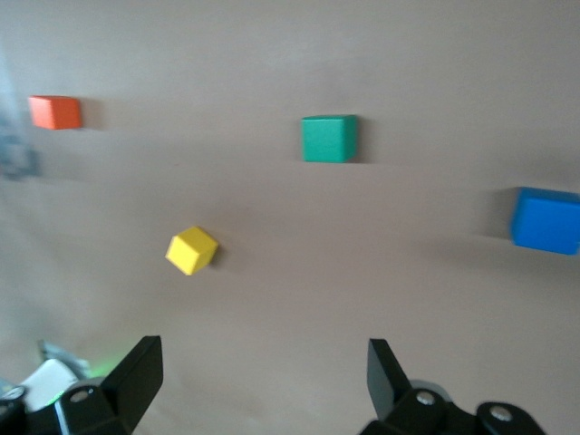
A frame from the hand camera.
Query: Reading the scene left to right like a line of text, which comes first, the block at (329,135) or the orange cube at (55,112)?
Result: The orange cube
Query: Loading items starting from the right side of the image, is the orange cube at (55,112) loaded before or after the block at (329,135)?
Result: After
Query: Would the blue cube at (546,215) appear on the left or right if this photo were shown mirrored?
Result: Left
Query: Would lifting the blue cube at (546,215) straight up in the picture leave it on the left side of the image?
Result: No
Query: Suppose the photo is turned upside down. Does the block at (329,135) end up nearer the bottom than the blue cube at (546,215)?
Result: Yes
